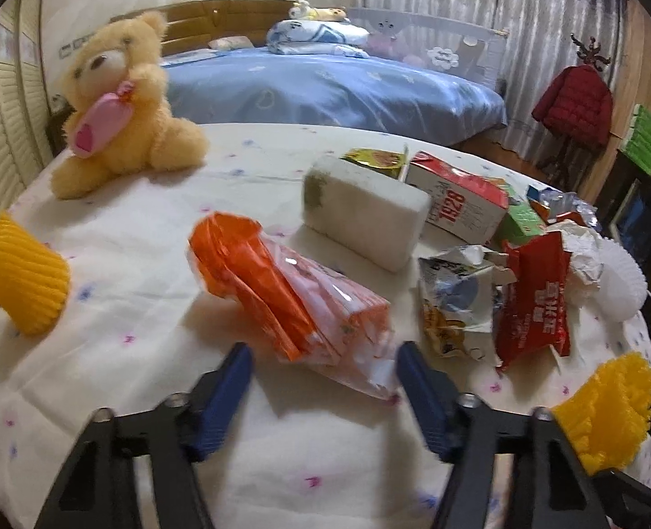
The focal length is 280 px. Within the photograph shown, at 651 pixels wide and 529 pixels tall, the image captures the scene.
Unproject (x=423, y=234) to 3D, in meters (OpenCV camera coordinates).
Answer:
(0.077, -0.024, 0.208)

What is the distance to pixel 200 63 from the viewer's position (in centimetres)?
118.3

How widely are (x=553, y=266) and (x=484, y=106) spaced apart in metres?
1.36

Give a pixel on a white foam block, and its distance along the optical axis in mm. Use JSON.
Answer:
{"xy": [367, 214], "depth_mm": 160}

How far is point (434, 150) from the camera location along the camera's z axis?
33.6 cm

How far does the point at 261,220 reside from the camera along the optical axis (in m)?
0.20

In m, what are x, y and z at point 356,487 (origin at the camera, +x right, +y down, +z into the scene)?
(0.013, 0.092, 0.088)

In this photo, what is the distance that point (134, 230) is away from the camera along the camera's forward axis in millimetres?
186

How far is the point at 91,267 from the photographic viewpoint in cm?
15.5

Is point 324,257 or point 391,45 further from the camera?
point 391,45

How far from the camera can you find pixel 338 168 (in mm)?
168

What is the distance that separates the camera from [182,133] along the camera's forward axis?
0.24m

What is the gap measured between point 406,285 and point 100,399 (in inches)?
7.52

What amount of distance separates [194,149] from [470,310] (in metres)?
0.28

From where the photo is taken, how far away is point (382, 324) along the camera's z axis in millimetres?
113

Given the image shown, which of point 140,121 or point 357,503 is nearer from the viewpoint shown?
point 357,503

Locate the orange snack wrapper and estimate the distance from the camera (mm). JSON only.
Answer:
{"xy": [286, 304], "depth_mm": 106}

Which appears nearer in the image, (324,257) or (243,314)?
(243,314)

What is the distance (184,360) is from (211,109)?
519 mm

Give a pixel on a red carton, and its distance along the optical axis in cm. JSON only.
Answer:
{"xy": [462, 200], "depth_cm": 19.0}
